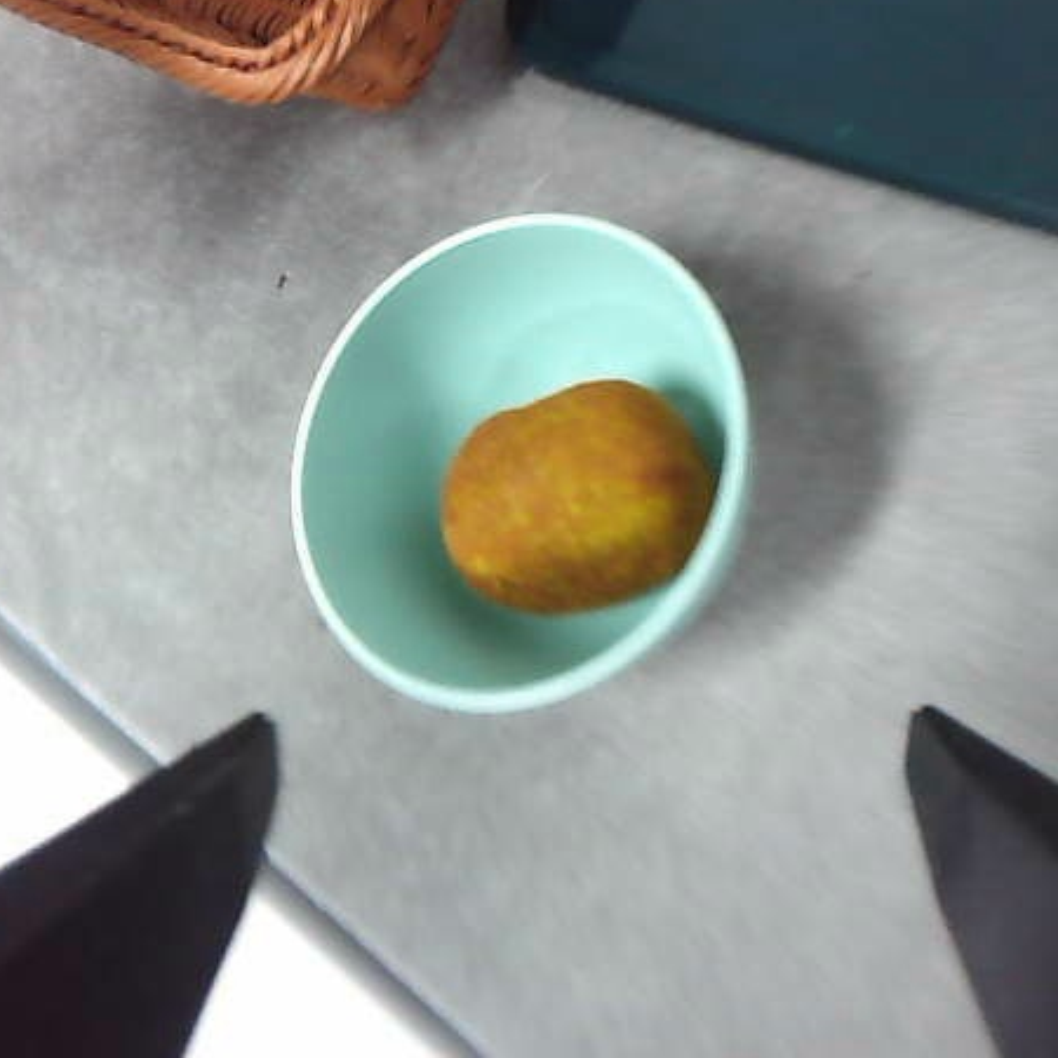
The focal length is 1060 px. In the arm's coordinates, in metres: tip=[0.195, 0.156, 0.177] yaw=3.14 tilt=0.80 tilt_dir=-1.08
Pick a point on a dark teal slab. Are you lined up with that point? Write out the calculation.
Dark teal slab: at (948, 74)
Spot straight below the gripper: (865, 796)
Offset right in the picture ≈ 0.038 m
Offset up in the picture ≈ 0.185 m
Picture right, in the arm's axes = (cos(yaw), sin(yaw)) = (cos(3.14), sin(3.14)) = (-1.000, 0.002)
Picture up, in the arm's axes = (-sin(yaw), cos(yaw)) = (-0.002, -1.000)
Move = offset right × picture right + offset up × picture up = 0.038 × (-1.000, 0.002) + 0.185 × (-0.002, -1.000) = (-0.038, -0.185) m
New position = tip + move = (0.195, 0.156) + (-0.038, -0.185) = (0.157, -0.029) m
Length of the move = √((-0.038)² + (-0.185)²) = 0.189 m
Lined up (within 0.02 m)? 0.189 ≥ 0.02, so no
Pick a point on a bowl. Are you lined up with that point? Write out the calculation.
Bowl: at (382, 436)
Spot straight below the gripper: (865, 796)
Offset right in the picture ≈ -0.120 m
Offset up in the picture ≈ 0.097 m
Picture right, in the arm's axes = (cos(yaw), sin(yaw)) = (cos(3.14), sin(3.14)) = (-1.000, 0.002)
Picture up, in the arm's axes = (-sin(yaw), cos(yaw)) = (-0.002, -1.000)
Move = offset right × picture right + offset up × picture up = -0.120 × (-1.000, 0.002) + 0.097 × (-0.002, -1.000) = (0.120, -0.097) m
New position = tip + move = (0.195, 0.156) + (0.120, -0.097) = (0.315, 0.059) m
Length of the move = √(0.120² + (-0.097)²) = 0.154 m
Lined up (within 0.02 m)? 0.154 ≥ 0.02, so no
